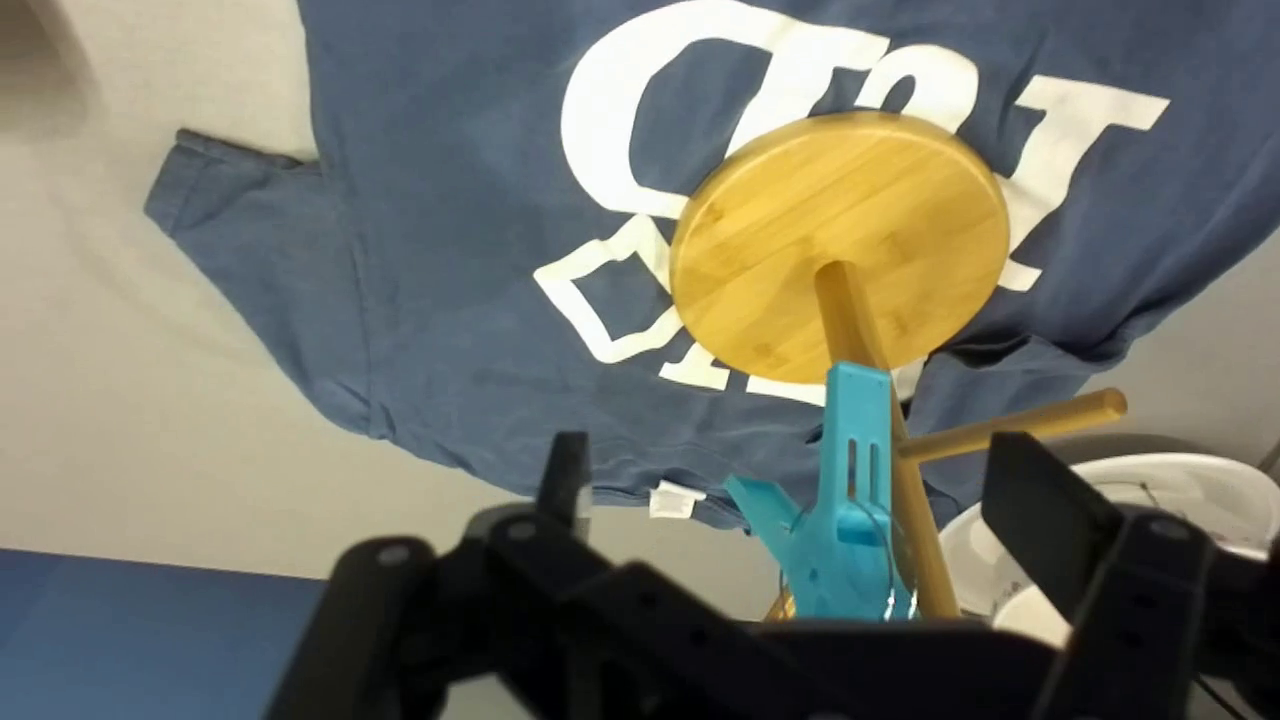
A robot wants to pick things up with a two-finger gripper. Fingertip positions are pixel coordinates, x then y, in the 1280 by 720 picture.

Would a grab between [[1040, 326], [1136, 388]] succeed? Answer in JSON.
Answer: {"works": false, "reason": "finger_hits_object"}

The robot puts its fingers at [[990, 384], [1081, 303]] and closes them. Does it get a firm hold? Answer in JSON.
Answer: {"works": true}

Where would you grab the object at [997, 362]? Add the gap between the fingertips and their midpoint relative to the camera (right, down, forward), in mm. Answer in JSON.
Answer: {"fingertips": [[985, 322], [1085, 384]], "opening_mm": 83, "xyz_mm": [210, -4, 391]}

